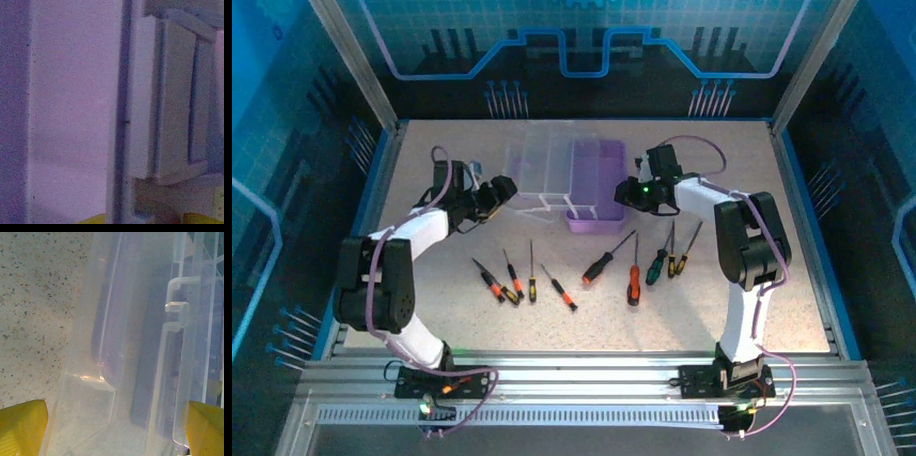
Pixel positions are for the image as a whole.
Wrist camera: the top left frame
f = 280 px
Which has the larger distance to the camera, the spot at (86, 113) or the spot at (31, 59)?
Answer: spot at (31, 59)
the depth at the spot at (18, 43) in inches? No need to be exact.
Answer: 8
Let me know the depth of the spot at (211, 211). Measure in inches. No need to be exact.
Answer: 4
Next: the spot at (52, 141) or the spot at (166, 153), which is closer to the camera?
Answer: spot at (166, 153)
what depth is the spot at (181, 140) at
Measure in inches. No need to be exact.
Answer: 3
